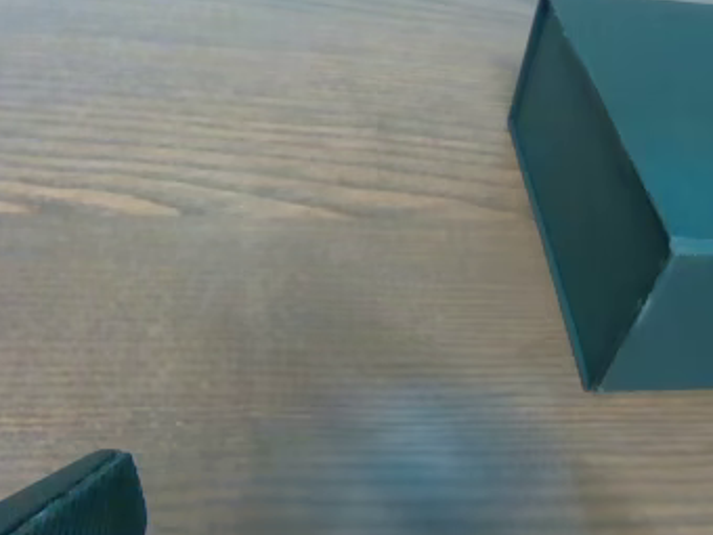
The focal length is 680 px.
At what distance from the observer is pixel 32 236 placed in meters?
0.303

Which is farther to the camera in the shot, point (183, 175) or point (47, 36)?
point (47, 36)

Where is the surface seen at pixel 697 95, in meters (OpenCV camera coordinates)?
(0.135, -0.068, 0.253)

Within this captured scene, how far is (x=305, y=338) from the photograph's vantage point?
0.275m

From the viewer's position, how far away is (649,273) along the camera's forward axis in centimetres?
21.2

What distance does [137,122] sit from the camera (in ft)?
1.175

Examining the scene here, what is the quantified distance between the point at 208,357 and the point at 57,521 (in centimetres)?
18.6

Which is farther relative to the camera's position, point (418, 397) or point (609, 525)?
point (418, 397)

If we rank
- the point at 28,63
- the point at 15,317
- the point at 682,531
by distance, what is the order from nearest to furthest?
the point at 682,531 → the point at 15,317 → the point at 28,63

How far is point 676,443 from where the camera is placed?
0.250 m

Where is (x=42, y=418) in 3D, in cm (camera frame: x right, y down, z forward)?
(-10.5, 5.1, 24.8)

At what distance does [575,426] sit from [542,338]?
0.042 m

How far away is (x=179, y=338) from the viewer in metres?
0.272

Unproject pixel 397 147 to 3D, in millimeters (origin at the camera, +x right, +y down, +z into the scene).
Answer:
(23, -63, 359)

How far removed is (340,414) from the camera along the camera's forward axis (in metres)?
0.253

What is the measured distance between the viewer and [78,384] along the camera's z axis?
257 mm

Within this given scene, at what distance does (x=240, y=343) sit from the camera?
10.72 inches

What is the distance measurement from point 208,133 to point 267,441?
17.5 centimetres

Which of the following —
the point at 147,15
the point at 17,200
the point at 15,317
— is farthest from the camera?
the point at 147,15

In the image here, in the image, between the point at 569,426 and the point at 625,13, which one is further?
the point at 625,13

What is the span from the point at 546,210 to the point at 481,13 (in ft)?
0.697

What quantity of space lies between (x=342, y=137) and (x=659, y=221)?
0.195m

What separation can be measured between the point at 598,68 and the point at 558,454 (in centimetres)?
15.3
